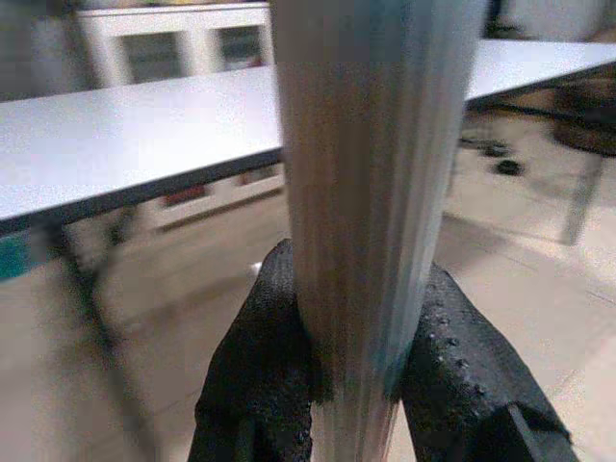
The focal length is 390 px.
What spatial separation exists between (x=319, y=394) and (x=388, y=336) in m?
0.023

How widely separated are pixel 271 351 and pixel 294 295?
0.012m

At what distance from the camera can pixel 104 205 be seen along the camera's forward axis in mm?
425

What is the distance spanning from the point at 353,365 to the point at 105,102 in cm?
89.6

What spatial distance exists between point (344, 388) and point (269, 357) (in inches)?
0.70

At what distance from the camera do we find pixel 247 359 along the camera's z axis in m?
0.061

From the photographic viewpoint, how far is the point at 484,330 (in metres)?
0.064

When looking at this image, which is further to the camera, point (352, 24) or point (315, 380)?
point (315, 380)

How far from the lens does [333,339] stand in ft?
0.209

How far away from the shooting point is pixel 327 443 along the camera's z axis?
0.293ft

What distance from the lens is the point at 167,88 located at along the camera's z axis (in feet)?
2.828

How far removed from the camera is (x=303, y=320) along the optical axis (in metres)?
0.068

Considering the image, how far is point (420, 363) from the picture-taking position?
66 millimetres

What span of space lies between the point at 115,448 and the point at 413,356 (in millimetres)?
1009

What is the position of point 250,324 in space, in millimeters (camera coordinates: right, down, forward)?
(-10, 16, 66)

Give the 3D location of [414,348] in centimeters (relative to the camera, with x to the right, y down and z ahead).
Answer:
(1.8, 2.0, 6.8)

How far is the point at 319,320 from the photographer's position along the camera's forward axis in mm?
63

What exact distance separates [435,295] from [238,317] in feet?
0.118

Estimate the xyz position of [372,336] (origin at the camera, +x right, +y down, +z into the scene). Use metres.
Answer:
(0.009, 0.016, 0.061)
